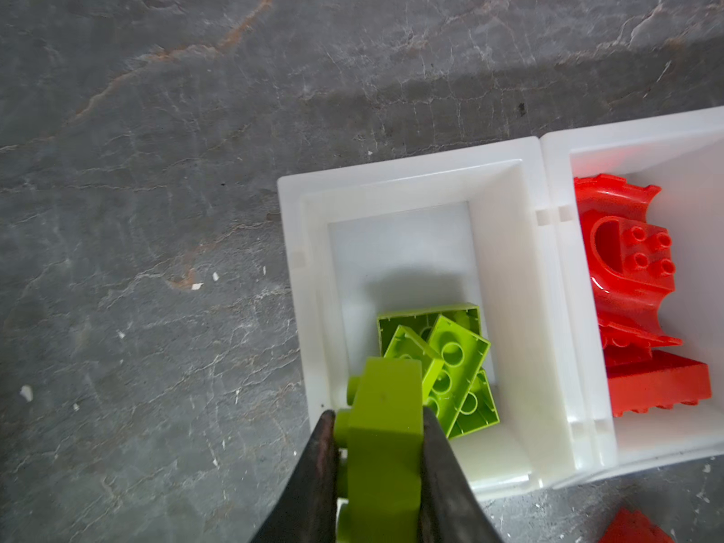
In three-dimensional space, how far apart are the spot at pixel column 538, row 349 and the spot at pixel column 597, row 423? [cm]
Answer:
3.5 centimetres or so.
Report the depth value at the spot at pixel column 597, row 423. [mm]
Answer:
Roughly 127 millimetres.
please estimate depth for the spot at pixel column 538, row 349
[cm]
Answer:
13.8 centimetres from the camera.
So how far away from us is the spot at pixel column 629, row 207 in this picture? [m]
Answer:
The spot at pixel column 629, row 207 sits about 0.181 metres away.
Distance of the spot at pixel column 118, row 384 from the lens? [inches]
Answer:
Looks like 8.5 inches.
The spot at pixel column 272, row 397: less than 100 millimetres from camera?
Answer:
no
